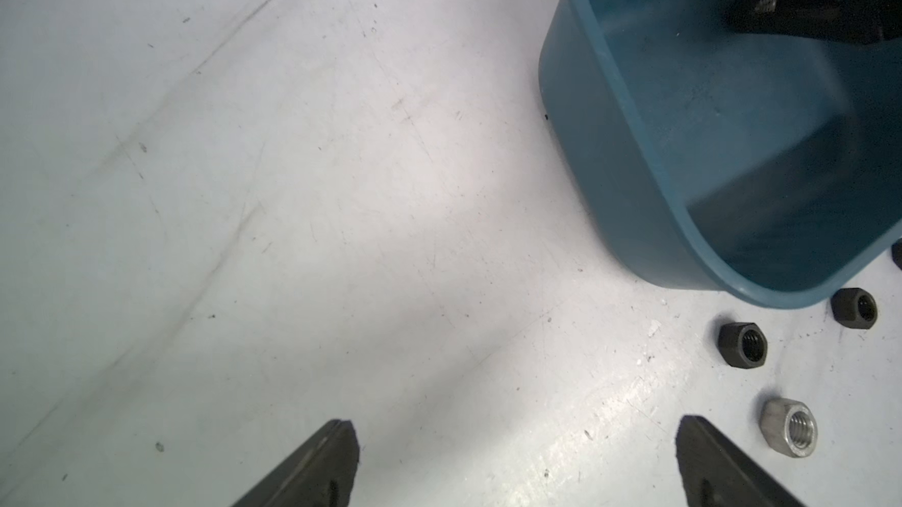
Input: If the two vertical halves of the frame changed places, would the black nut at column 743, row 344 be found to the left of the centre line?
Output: yes
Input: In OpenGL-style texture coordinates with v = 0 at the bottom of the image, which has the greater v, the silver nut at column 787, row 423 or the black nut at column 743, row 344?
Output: the black nut
